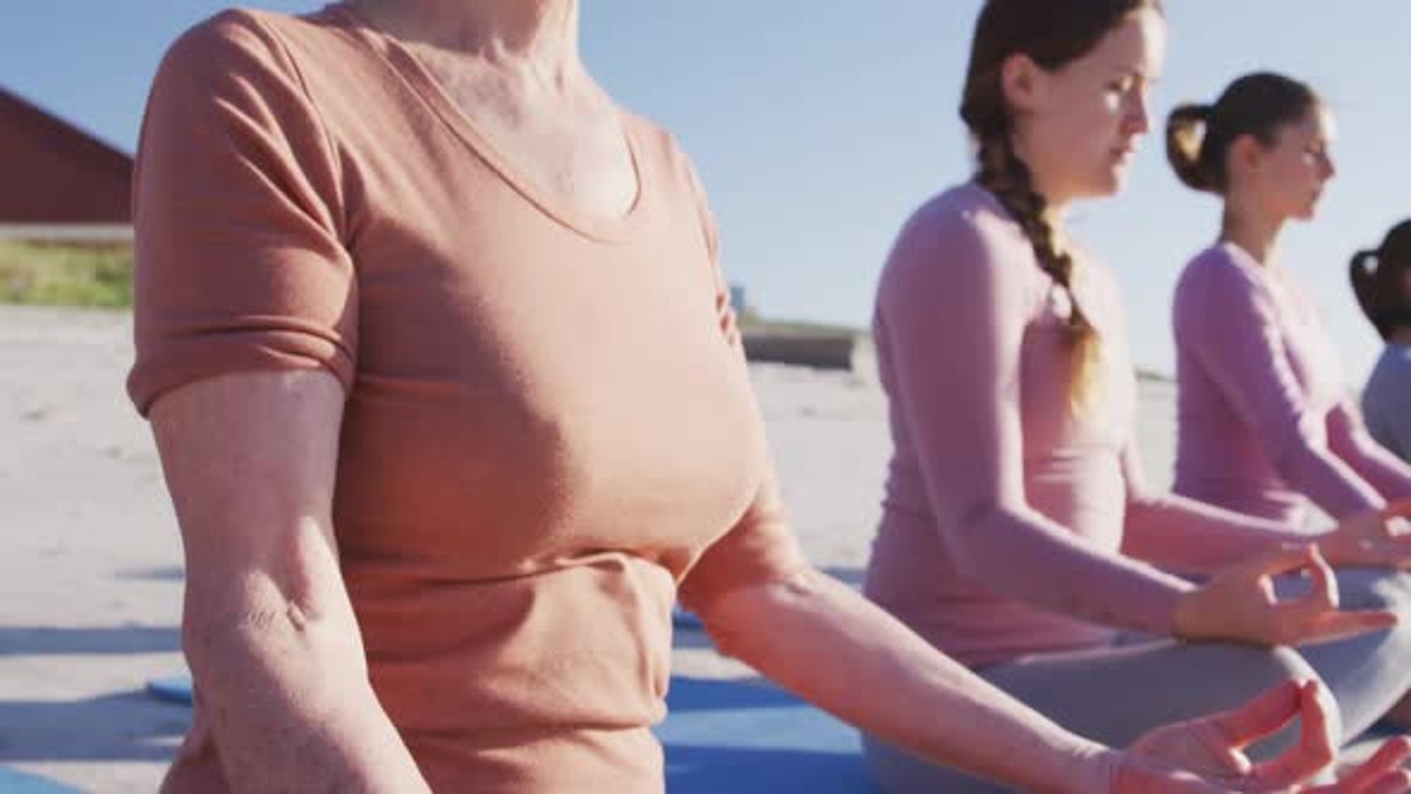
The longest side of the short sleeve @ (237, 218) is approximately 0.2 meters.
From the look of it, the pink sweater sleeve @ (979, 426) is 2.3 meters from the camera.
Along the camera's viewing axis, the short sleeve @ (237, 218) is 1.5 meters out.
From the lens, the pink long-sleeve top @ (1019, 453) is about 2.3 meters away.
